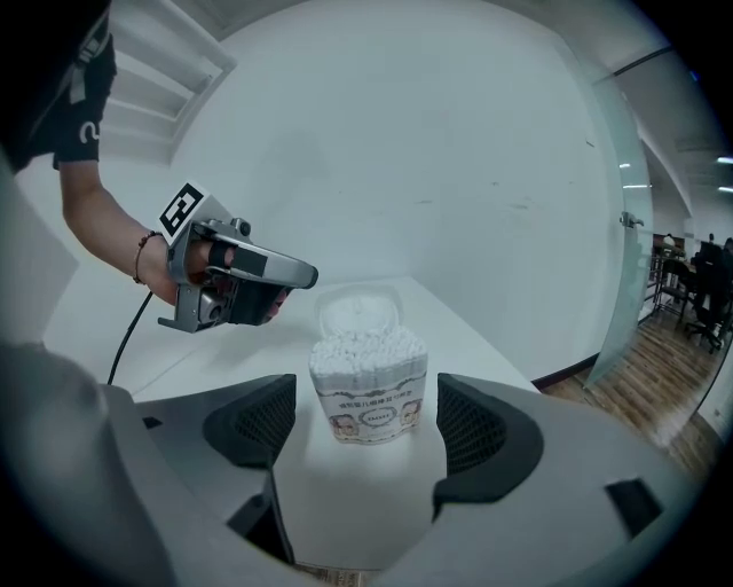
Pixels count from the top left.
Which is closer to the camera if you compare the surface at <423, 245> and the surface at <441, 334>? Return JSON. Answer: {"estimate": "surface at <441, 334>"}
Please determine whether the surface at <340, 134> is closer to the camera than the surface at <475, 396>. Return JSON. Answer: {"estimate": false}
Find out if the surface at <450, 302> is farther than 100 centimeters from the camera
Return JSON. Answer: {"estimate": false}
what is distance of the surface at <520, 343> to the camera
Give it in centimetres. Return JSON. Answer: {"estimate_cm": 63.4}
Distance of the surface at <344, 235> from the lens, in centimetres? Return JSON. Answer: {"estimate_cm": 58.9}
